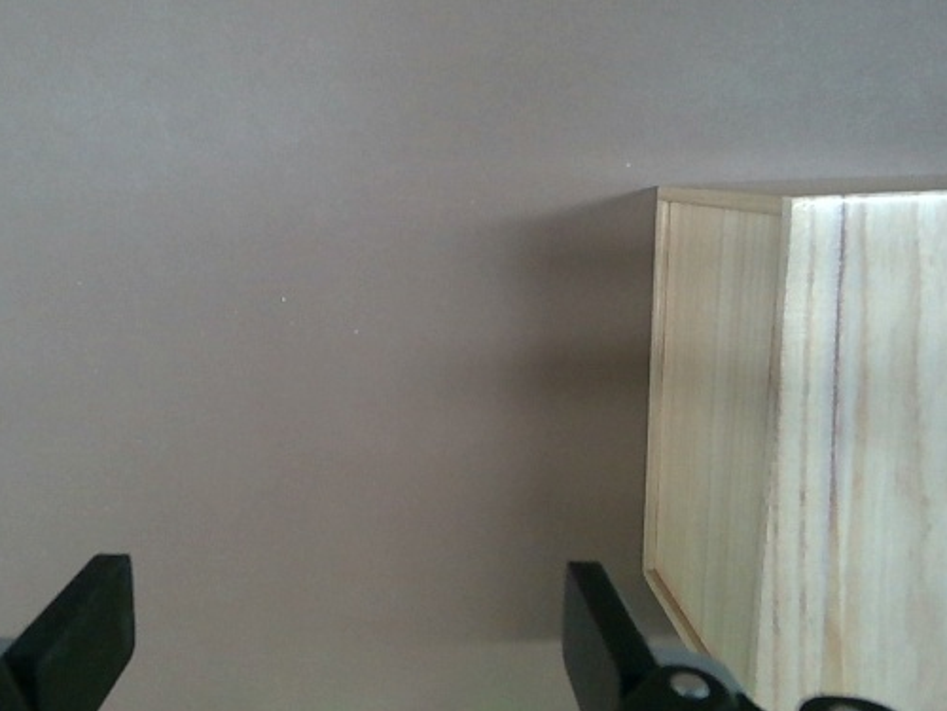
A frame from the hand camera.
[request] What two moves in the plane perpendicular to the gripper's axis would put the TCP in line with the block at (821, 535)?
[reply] right: 258 millimetres, down: 82 millimetres
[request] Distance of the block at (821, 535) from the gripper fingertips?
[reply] about 372 millimetres
